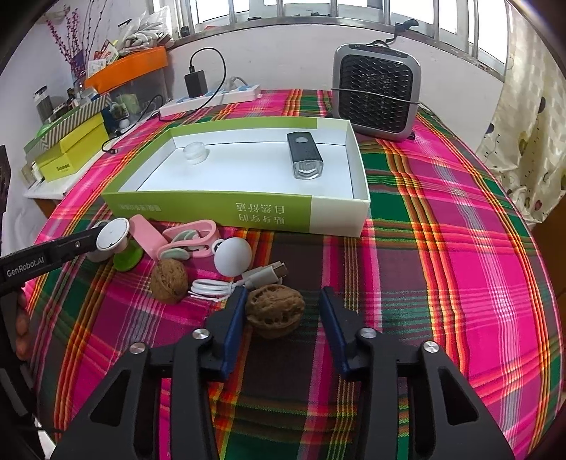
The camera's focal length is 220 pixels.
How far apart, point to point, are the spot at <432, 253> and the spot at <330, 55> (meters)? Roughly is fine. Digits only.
0.55

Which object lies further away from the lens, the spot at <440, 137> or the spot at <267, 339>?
spot at <440, 137>

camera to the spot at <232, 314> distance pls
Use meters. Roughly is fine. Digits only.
0.09

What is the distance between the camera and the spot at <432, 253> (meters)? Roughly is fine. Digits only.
0.14

